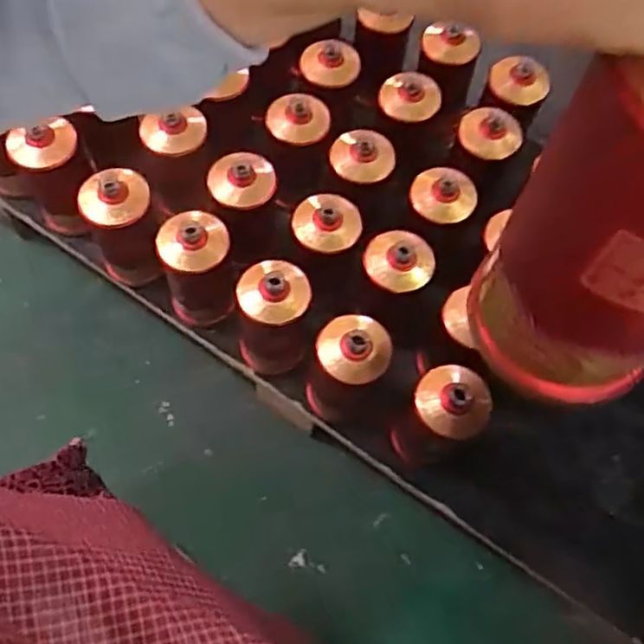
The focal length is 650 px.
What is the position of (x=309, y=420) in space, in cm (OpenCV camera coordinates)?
(-1.7, 13.6, 89.6)

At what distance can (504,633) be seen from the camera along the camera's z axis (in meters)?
0.890

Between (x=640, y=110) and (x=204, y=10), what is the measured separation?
13.2 cm

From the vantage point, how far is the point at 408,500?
3.051 feet

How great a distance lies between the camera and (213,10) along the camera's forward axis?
0.657ft

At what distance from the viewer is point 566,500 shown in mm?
882

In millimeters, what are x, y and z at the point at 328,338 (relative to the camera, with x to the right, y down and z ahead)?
(8, 20, 761)

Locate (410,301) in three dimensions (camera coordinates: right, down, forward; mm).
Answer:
(133, -30, 967)

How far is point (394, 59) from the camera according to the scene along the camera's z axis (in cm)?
101.8

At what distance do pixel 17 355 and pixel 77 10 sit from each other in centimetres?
92.3

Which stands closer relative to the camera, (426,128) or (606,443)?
(606,443)

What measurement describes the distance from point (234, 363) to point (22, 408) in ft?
1.149

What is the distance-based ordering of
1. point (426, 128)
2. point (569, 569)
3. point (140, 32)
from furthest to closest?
point (426, 128) → point (569, 569) → point (140, 32)

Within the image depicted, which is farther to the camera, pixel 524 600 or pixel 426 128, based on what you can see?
pixel 426 128

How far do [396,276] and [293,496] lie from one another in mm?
368

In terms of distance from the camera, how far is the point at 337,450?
0.956 m

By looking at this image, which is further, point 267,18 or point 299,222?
point 299,222

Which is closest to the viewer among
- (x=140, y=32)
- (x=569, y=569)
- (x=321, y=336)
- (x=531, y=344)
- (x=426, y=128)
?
(x=140, y=32)

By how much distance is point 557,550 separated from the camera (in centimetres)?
87.8

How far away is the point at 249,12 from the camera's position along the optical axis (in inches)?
7.97

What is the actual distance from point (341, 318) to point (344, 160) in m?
0.241

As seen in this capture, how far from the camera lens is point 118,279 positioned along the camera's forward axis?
947mm

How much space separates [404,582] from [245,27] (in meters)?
0.867
